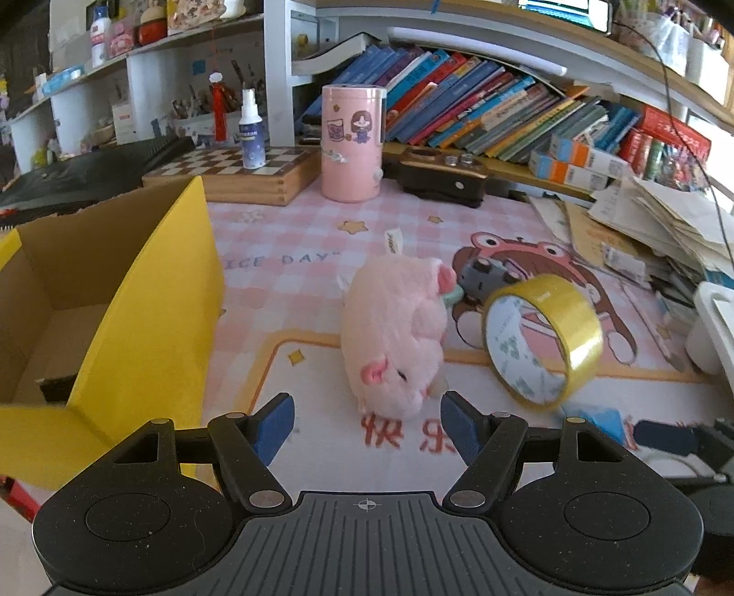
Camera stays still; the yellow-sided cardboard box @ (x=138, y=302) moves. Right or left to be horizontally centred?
Right

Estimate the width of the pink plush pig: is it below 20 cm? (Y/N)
Y

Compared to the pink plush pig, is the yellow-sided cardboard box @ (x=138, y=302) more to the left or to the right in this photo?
Left

